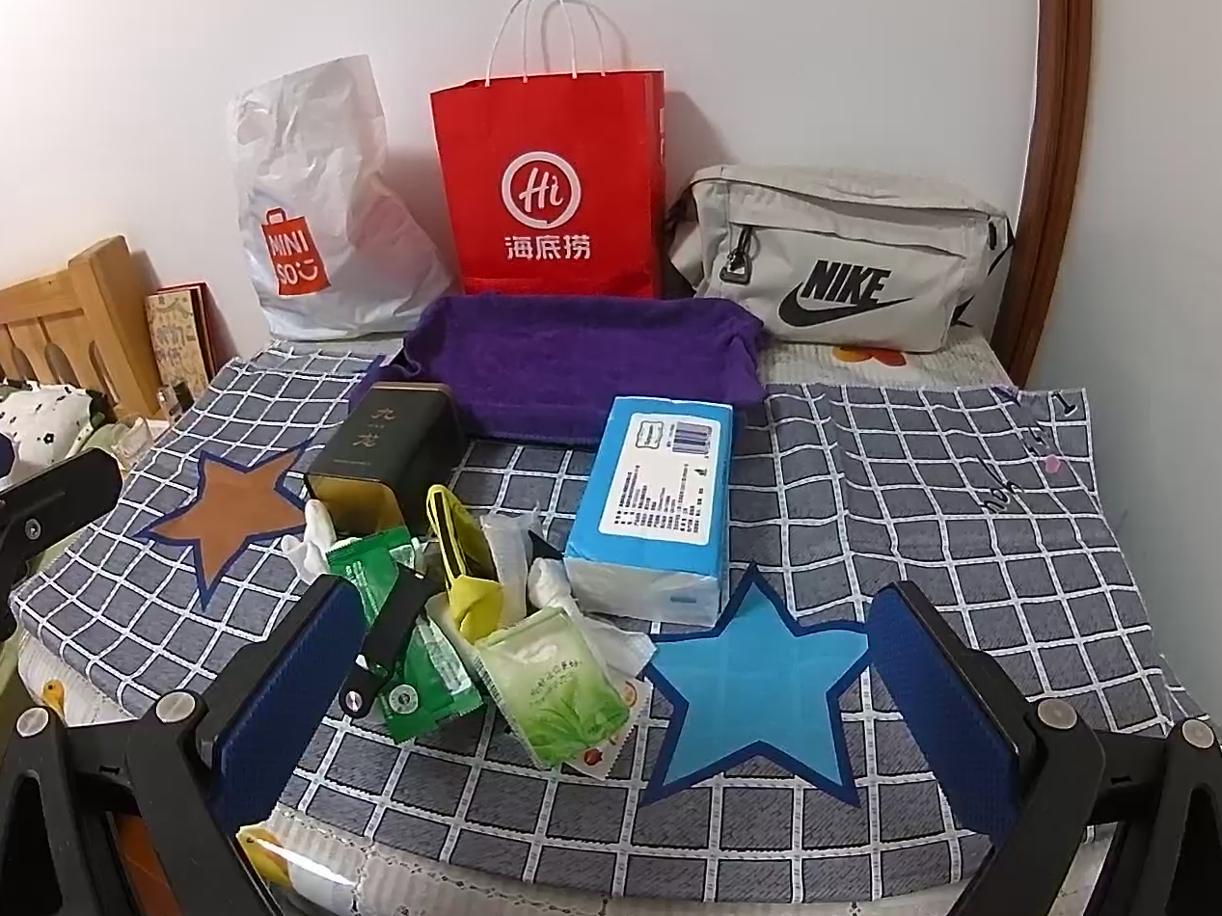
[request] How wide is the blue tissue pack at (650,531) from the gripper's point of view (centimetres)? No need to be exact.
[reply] Close to 9 cm.
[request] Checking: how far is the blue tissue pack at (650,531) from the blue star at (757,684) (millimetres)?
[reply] Close to 110 mm.
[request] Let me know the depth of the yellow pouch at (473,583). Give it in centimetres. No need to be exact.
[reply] The camera is 30 cm from the yellow pouch at (473,583).
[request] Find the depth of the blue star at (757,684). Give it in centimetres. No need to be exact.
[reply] Roughly 31 cm.
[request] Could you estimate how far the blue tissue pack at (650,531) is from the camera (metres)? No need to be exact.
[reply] 0.34 m from the camera.
